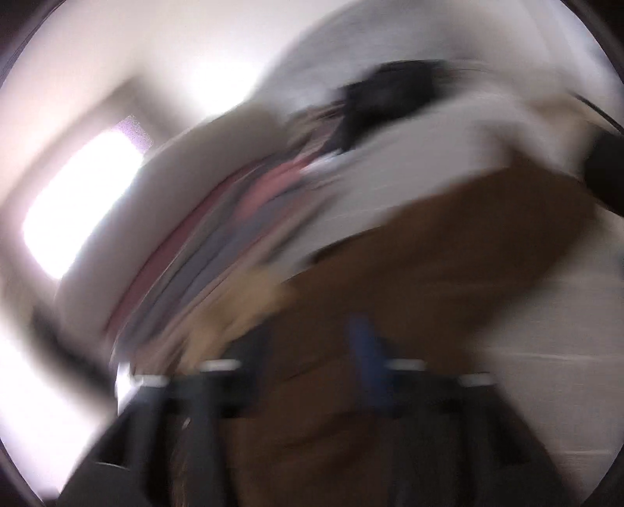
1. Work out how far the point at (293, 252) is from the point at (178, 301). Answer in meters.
0.332 meters.
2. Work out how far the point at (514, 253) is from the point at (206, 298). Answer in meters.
0.569 meters.
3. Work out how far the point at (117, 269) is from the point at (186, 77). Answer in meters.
2.232 meters.
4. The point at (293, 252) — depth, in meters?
0.506 meters.
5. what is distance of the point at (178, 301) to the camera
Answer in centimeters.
54.6 centimeters.
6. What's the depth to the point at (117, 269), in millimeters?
443 millimeters.
